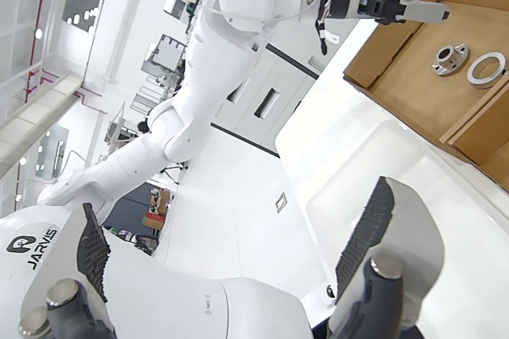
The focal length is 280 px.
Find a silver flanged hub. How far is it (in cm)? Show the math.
Pixel: (450, 58)
Opposite edges: (436, 73), (465, 44)
Size in the image = √((465 − 436)² + (73 − 44)²) = 41 px
True size ≈ 6.1 cm
Depth = focal length × true size / size in the image = 280 × 6.1 / 41 = 41.7 cm
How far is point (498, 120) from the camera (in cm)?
30.3
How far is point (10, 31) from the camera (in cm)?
468.8
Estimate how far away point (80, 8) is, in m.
5.415
